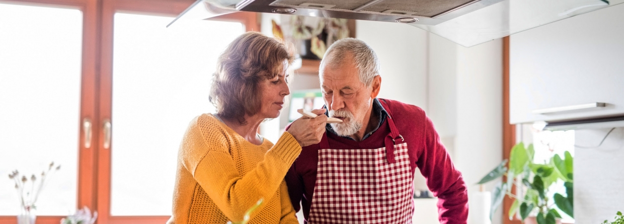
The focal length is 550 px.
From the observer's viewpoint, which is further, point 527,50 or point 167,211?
point 167,211

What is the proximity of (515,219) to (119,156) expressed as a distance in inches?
85.5

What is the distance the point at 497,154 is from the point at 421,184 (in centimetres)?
45

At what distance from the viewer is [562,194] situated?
9.11 ft

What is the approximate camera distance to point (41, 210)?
2854 mm

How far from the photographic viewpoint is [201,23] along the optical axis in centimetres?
312

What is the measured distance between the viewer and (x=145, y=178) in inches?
118

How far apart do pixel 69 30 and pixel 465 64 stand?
6.90ft

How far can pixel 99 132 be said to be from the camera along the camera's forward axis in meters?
2.91

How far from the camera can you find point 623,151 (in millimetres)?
1979

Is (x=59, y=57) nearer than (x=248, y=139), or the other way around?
(x=248, y=139)

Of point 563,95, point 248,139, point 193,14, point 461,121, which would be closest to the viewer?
point 193,14

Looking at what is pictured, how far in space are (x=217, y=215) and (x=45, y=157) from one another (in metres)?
1.97

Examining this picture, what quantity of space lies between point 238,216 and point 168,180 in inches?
75.8

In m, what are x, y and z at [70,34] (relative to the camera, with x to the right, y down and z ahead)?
(-1.29, -0.41, 2.93)

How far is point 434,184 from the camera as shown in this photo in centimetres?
180

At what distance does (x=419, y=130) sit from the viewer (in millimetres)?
1711

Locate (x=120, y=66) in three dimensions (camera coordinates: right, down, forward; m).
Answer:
(-1.04, -0.25, 2.98)

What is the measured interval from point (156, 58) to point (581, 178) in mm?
2193

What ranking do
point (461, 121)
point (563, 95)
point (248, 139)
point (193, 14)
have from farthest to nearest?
point (461, 121) > point (563, 95) > point (248, 139) > point (193, 14)

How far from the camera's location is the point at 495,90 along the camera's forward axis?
117 inches

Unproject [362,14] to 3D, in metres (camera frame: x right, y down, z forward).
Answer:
(0.12, -0.24, 1.34)

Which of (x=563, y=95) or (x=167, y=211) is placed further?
(x=167, y=211)
